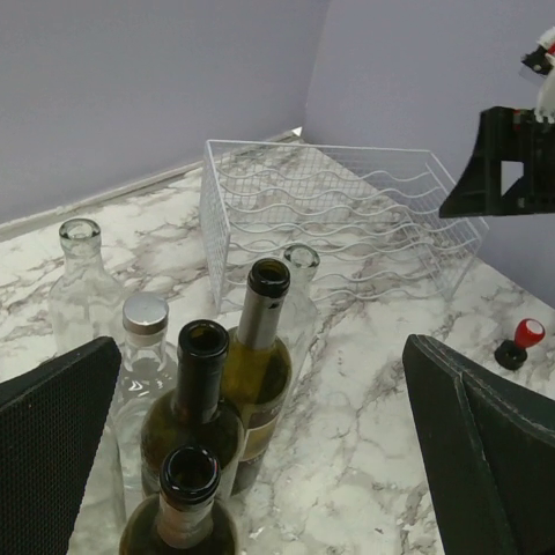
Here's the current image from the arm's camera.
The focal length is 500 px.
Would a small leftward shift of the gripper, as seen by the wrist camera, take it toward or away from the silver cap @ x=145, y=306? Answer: Toward.
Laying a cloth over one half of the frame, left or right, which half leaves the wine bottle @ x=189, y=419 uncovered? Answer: Right.
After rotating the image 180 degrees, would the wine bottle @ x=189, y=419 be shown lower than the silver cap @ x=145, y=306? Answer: No.
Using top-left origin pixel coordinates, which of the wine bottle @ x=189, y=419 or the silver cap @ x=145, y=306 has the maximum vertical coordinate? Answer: The wine bottle.
